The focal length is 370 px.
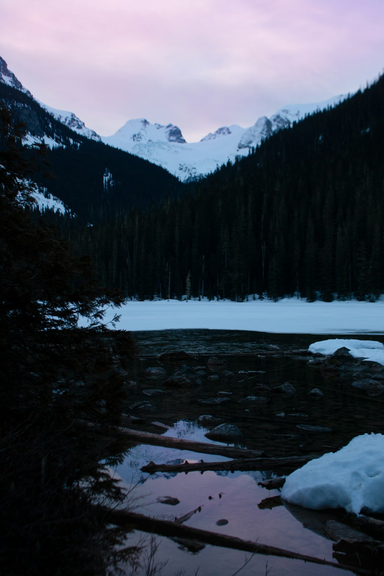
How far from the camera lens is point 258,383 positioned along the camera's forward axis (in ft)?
35.3

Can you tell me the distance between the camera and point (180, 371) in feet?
37.0

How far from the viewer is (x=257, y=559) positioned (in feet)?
10.9

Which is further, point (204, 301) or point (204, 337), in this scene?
point (204, 301)

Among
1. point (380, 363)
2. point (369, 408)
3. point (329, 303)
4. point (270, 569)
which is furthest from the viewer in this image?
point (329, 303)

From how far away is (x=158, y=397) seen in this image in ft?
30.5

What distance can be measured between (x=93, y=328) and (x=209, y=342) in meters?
14.7

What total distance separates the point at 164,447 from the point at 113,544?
276cm

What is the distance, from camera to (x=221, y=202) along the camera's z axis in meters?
78.8

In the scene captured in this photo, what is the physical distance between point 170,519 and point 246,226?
6957cm

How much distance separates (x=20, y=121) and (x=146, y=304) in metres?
54.7

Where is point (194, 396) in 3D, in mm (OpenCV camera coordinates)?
(63, 2730, 9289)

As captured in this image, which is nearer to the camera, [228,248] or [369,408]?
[369,408]

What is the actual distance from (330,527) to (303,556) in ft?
2.19

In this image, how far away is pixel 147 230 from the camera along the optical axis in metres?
79.2

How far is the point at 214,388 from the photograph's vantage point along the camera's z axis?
402 inches

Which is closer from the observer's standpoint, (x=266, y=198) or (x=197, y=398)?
(x=197, y=398)

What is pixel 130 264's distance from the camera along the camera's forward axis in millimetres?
79062

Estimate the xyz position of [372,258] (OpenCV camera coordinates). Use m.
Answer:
(27.89, -4.54, 57.19)

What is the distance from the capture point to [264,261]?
72.4 meters

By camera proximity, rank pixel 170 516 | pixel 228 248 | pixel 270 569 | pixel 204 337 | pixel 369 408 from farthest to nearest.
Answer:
pixel 228 248
pixel 204 337
pixel 369 408
pixel 170 516
pixel 270 569

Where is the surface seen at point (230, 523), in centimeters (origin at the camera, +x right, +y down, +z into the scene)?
(40, 244, 385)

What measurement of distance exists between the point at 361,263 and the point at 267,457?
5986 cm
